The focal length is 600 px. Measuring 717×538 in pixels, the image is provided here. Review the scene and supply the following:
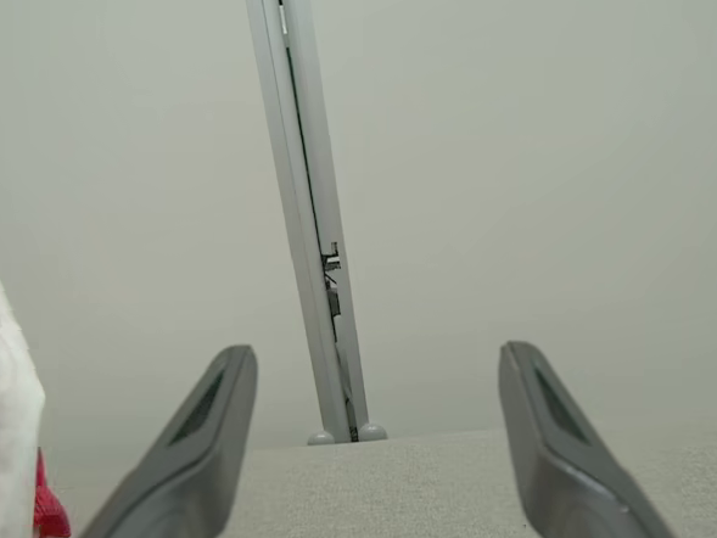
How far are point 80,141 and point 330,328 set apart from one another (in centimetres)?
39.6

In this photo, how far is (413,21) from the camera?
2.340ft

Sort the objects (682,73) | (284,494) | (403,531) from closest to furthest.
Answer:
(403,531) → (284,494) → (682,73)

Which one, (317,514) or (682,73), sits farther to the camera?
(682,73)

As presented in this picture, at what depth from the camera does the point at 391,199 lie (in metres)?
0.76

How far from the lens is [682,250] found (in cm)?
75.1

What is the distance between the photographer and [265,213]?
0.77 m

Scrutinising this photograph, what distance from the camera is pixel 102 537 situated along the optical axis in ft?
0.22

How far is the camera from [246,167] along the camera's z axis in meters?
0.76

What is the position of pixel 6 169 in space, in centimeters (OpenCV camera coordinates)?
(-45.0, -12.7, 76.7)

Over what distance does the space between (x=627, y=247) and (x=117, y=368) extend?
27.10 inches

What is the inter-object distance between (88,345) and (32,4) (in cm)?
43.5

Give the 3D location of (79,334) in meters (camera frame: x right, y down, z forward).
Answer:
(-0.375, 0.087, 0.813)

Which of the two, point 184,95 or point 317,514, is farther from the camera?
point 184,95

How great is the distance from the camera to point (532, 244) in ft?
2.51

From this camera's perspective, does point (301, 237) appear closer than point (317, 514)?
No

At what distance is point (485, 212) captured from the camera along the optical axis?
0.76 meters

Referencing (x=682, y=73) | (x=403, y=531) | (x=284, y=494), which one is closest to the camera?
(x=403, y=531)

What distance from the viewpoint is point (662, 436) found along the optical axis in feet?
1.60

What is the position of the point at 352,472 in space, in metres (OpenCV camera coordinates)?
(-0.006, 0.163, 0.486)

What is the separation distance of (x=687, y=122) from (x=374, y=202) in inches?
15.42

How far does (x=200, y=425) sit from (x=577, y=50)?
2.416 feet

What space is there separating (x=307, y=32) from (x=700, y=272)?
1.885 feet
